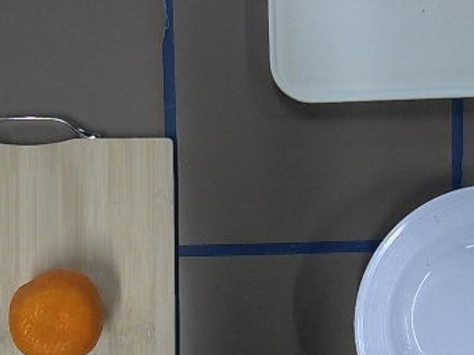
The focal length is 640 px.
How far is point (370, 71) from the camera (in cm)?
53.5
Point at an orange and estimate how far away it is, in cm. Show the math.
Pixel: (57, 312)
Edges: (10, 317), (103, 317)
Apparent span = 103 - 10 = 93 px
True span ≈ 6.8 cm
Depth = focal length × true span / apparent span = 640 × 6.8 / 93 = 46.8 cm
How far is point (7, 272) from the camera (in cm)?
53.8
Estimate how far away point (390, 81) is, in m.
0.54
